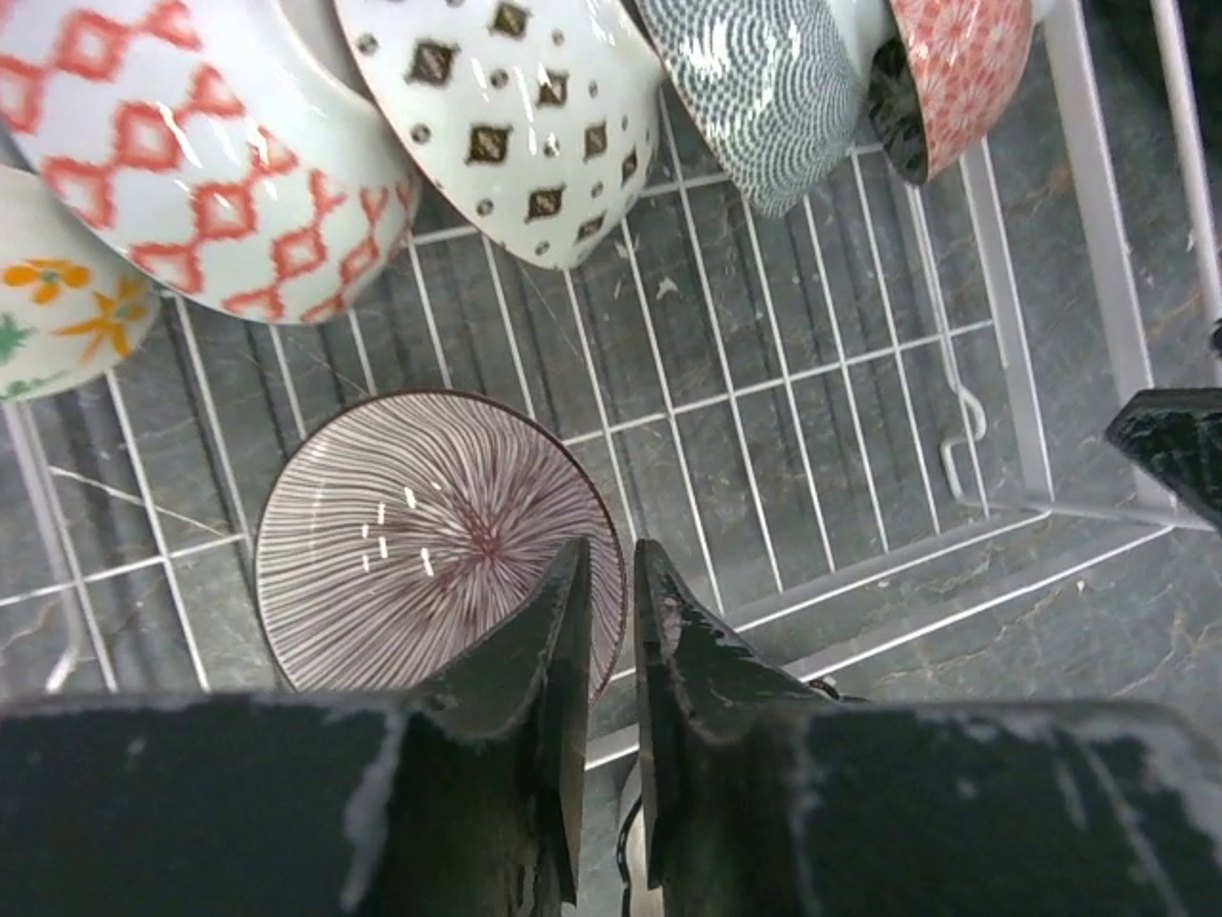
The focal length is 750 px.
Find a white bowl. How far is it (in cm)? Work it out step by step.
Position in the image: (184, 123)
Endpoints: (96, 231), (302, 40)
Apparent size = sqrt((302 - 96)^2 + (231 - 40)^2) = 281 px
Physical size ≈ 6.6 cm
Depth = focal length * physical size / apparent size = 750 * 6.6 / 281 = 17.6 cm
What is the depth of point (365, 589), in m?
0.23
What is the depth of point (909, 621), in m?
0.36
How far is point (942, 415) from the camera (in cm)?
37.4
